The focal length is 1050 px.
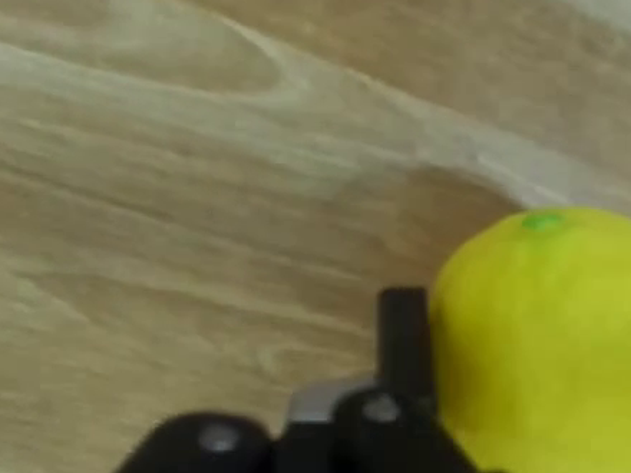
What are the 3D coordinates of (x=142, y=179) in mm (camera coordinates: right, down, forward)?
(-28, -9, 172)

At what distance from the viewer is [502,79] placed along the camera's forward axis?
0.19 metres

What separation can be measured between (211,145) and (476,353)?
5.7 centimetres

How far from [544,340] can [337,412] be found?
0.04 m

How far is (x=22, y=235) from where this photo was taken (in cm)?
16.9

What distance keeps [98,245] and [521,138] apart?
7.7 centimetres

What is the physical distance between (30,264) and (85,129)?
23 millimetres

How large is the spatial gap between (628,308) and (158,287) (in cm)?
7.6

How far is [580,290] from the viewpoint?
147 millimetres

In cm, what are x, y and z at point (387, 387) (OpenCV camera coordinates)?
(0.9, 1.9, 12.9)

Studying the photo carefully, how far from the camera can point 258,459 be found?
116mm

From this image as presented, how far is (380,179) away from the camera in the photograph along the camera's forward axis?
18.3 cm

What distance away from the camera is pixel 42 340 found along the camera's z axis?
6.75 inches

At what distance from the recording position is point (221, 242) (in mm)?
177

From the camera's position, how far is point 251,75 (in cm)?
17.5

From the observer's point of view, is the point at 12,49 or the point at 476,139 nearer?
the point at 12,49

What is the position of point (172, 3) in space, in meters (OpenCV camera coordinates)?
(-0.023, -0.037, 0.170)

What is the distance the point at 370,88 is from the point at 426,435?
78 mm

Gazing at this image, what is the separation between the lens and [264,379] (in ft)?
0.60
